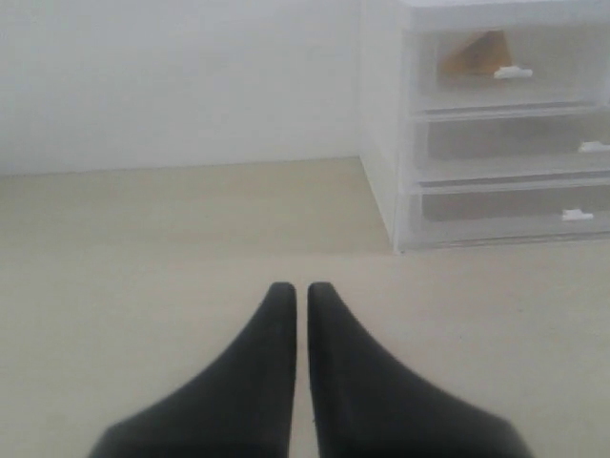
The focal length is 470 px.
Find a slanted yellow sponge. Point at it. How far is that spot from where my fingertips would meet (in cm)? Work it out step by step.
Where the fingertips would meet: pixel (309, 333), depth ≈ 12.0 cm
Slanted yellow sponge: pixel (474, 52), depth ≈ 39.3 cm
Ahead = object depth - fingertip depth = 39.3 - 12.0 = 27.3 cm
Right of the fingertips ≈ 14.0 cm
Down from the fingertips ≈ -16.0 cm
Straight-line distance = sqrt(ahead^2 + right^2 + down^2) = sqrt(27.3^2 + 14.0^2 + (-16.0)^2) = 34.6 cm
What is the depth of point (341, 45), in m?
0.600
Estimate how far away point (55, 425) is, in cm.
32.6
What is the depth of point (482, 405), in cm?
32.4
